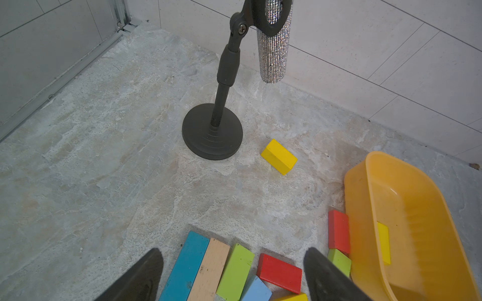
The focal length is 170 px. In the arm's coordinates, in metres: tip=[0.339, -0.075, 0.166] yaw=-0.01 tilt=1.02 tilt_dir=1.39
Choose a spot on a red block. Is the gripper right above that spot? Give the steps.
Red block: at (277, 272)
Going straight down, the gripper lands at: (205, 258)
Gap right in the picture ≈ 0.096 m
Gap up in the picture ≈ -0.015 m
Picture right, in the arm's axes = (cos(yaw), sin(yaw)) = (cos(-0.01), sin(-0.01)) = (1.000, -0.010)
Picture up, in the arm's axes = (-sin(yaw), cos(yaw)) = (0.010, 1.000)
Move = gap right * picture right + gap up * picture up = 0.096 * (1.000, -0.010) + (-0.015) * (0.010, 1.000) = (0.096, -0.016) m
New position = tip + move = (0.339, -0.075) + (0.096, -0.016) = (0.435, -0.091) m
Length of the move = sqrt(0.096^2 + (-0.016)^2) = 0.097 m
Lined up (within 0.02 m)? 0.097 >= 0.02, so no
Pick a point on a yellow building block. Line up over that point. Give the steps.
Yellow building block: at (277, 155)
Going straight down, the gripper lands at: (205, 258)
Gap right in the picture ≈ 0.111 m
Gap up in the picture ≈ 0.146 m
Picture right, in the arm's axes = (cos(yaw), sin(yaw)) = (cos(-0.01), sin(-0.01)) = (1.000, -0.010)
Picture up, in the arm's axes = (-sin(yaw), cos(yaw)) = (0.010, 1.000)
Move = gap right * picture right + gap up * picture up = 0.111 * (1.000, -0.010) + 0.146 * (0.010, 1.000) = (0.112, 0.145) m
New position = tip + move = (0.339, -0.075) + (0.112, 0.145) = (0.451, 0.070) m
Length of the move = sqrt(0.112^2 + 0.145^2) = 0.183 m
Lined up before moving (within 0.02 m)? 0.183 >= 0.02, so no
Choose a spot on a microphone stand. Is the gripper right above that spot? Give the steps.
Microphone stand: at (213, 138)
Going straight down, the gripper lands at: (205, 258)
Gap right in the picture ≈ -0.001 m
Gap up in the picture ≈ 0.166 m
Picture right, in the arm's axes = (cos(yaw), sin(yaw)) = (cos(-0.01), sin(-0.01)) = (1.000, -0.010)
Picture up, in the arm's axes = (-sin(yaw), cos(yaw)) = (0.010, 1.000)
Move = gap right * picture right + gap up * picture up = -0.001 * (1.000, -0.010) + 0.166 * (0.010, 1.000) = (0.001, 0.166) m
New position = tip + move = (0.339, -0.075) + (0.001, 0.166) = (0.340, 0.091) m
Length of the move = sqrt(0.001^2 + 0.166^2) = 0.166 m
Lined up (within 0.02 m)? 0.166 >= 0.02, so no
